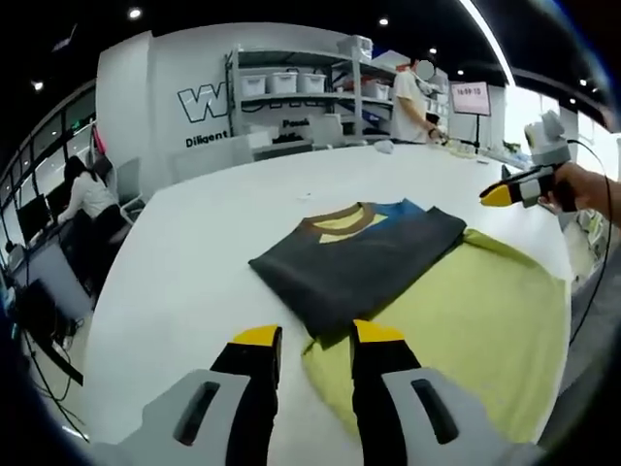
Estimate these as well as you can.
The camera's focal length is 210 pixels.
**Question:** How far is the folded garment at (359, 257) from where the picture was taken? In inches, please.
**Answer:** 9.9 inches or so.

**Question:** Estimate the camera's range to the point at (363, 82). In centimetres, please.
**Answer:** It's roughly 256.3 centimetres from the lens.

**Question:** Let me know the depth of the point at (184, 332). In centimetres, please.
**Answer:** It's roughly 16.8 centimetres from the lens.

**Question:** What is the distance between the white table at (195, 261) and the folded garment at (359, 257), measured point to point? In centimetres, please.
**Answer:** Somewhere around 24.0 centimetres.

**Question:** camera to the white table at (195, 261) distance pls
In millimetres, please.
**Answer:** The camera is 275 millimetres from the white table at (195, 261).

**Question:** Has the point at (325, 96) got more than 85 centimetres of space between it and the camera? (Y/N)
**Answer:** Y

